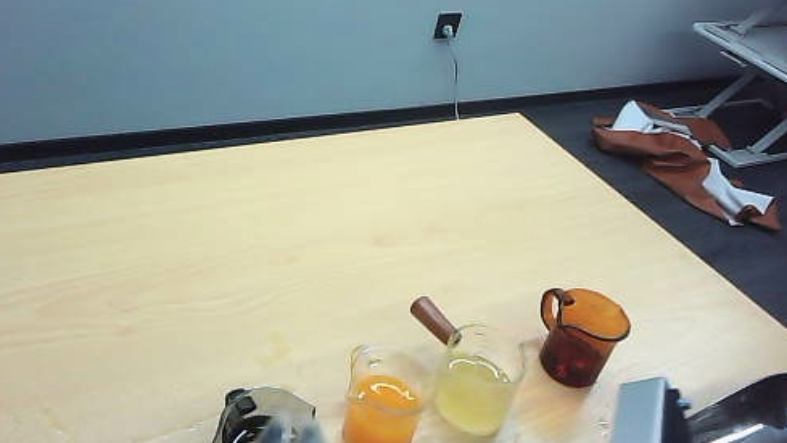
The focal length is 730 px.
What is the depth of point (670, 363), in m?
0.656
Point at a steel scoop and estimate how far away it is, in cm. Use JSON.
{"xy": [768, 440], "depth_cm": 56.6}
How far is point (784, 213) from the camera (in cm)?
250.3
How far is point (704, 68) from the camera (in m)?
3.128
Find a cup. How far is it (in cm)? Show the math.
Location: (586, 322)
Edges: (583, 386), (586, 289)
Span in pixels = √((586 − 583)² + (386 − 289)²) = 97 px
Actual span ≈ 7.9 cm
Distance from the camera = focal length × actual span / span in pixels = 730 × 7.9 / 97 = 59.5 cm
